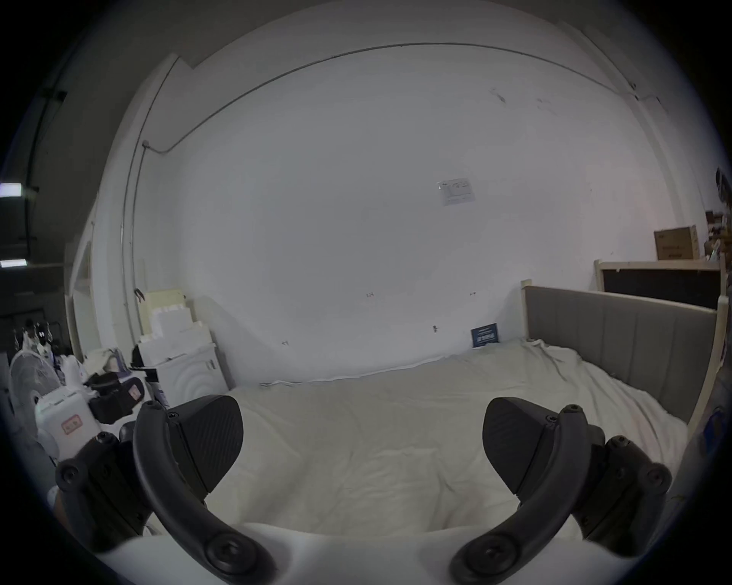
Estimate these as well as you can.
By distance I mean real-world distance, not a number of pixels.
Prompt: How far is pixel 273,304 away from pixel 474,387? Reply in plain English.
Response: roughly 4.1 ft

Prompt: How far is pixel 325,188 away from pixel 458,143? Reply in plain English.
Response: roughly 3.1 ft

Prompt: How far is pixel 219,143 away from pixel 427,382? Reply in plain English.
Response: roughly 8.0 ft

